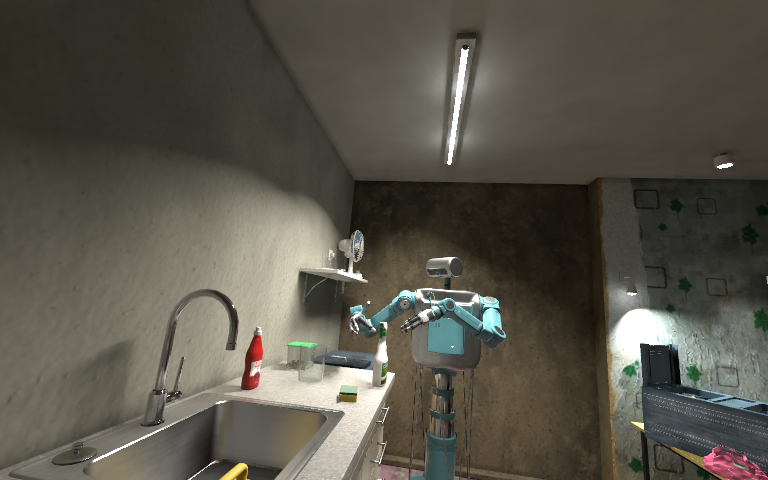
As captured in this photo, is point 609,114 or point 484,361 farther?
point 484,361

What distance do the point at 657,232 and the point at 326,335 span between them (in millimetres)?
2695

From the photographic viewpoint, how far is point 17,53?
582 mm

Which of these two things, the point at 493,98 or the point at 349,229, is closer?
the point at 493,98

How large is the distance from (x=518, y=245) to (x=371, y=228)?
4.313 feet

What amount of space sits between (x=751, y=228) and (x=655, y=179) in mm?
719

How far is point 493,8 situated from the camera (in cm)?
118.7

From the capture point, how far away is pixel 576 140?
2044 mm

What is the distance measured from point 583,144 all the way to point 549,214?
0.763 m

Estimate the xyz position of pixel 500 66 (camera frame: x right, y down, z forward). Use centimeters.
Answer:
(55.1, -82.0, 146.9)

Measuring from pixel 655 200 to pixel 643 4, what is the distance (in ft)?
6.174

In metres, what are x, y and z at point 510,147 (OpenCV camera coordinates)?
(0.894, -0.654, 2.197)

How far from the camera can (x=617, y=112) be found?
68.22 inches

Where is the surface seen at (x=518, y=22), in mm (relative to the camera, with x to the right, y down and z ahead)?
(535, -865, 1237)

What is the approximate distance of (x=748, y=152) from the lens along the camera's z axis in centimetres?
202.7

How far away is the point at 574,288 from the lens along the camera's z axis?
2.569 meters

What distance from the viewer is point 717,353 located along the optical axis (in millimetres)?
2205

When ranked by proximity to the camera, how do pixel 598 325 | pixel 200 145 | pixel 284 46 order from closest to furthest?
1. pixel 200 145
2. pixel 284 46
3. pixel 598 325

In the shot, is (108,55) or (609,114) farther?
(609,114)

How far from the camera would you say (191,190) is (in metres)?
1.012

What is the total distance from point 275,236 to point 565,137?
189.8cm

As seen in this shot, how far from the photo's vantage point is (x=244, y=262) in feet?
4.321

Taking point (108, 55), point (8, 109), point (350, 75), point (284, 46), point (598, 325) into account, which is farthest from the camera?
point (598, 325)
